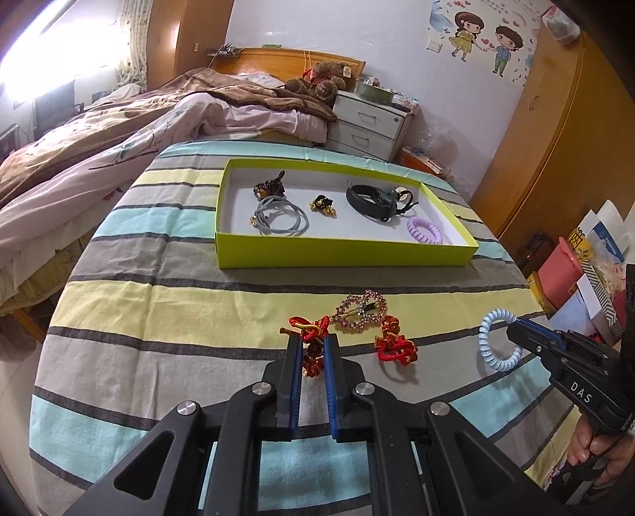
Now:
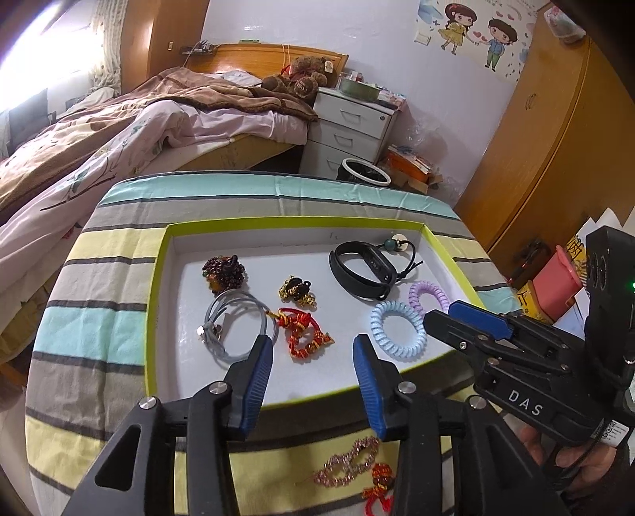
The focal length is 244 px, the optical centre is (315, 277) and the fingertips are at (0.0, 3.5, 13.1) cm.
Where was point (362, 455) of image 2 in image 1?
[373, 307]
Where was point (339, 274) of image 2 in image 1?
[353, 201]
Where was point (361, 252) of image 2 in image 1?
[370, 194]
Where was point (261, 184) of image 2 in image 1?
[293, 151]
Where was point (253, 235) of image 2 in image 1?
[291, 174]
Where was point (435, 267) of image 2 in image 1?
[429, 211]
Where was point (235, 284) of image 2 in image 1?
[278, 195]
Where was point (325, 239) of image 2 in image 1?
[343, 184]
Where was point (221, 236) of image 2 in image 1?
[268, 172]
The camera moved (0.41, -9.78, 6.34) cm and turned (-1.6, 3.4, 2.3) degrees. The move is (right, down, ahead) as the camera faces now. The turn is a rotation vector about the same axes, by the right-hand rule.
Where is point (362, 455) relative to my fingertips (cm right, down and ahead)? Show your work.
In image 1: (373, 307)
Lens distortion: too large to triangulate
Estimated depth ≈ 12.6 cm
Right of the camera ≈ 3.1 cm
Down from the camera ≈ 11.6 cm
Offset = (right, down, depth) - fingertips = (3.1, 11.6, 12.6) - (0.0, 3.5, 13.1) = (3.1, 8.1, -0.5) cm
Would closing now pinch that exact spot? no
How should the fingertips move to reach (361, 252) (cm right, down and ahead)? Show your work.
In image 1: (370, 194)
Lens distortion: too large to triangulate
Estimated depth ≈ 24.6 cm
Right of the camera = (x - centre x) × depth / focal length = (361 - 315) × 24.6 / 244 = 4.6 cm
Down from the camera = (y - centre y) × depth / focal length = (252 - 277) × 24.6 / 244 = -2.5 cm
Offset = (right, down, depth) - fingertips = (4.6, -2.5, 24.6) - (0.0, 3.5, 13.1) = (4.6, -6.0, 11.5) cm
Would closing now pinch that exact spot? no
